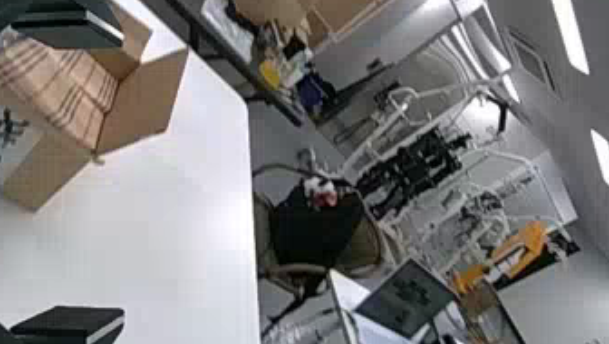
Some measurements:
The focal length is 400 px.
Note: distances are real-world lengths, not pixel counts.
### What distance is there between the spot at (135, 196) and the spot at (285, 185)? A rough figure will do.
~2.6 metres

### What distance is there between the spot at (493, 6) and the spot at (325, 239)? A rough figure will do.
~4.9 metres

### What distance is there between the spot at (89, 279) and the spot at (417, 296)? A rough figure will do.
~1.0 metres

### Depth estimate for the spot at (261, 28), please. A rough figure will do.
~1.9 metres

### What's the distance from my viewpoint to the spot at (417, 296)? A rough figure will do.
~1.2 metres

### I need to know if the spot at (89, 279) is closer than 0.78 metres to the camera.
yes

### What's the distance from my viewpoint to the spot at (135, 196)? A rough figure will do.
~0.5 metres

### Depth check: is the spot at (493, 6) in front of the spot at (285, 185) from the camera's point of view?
no

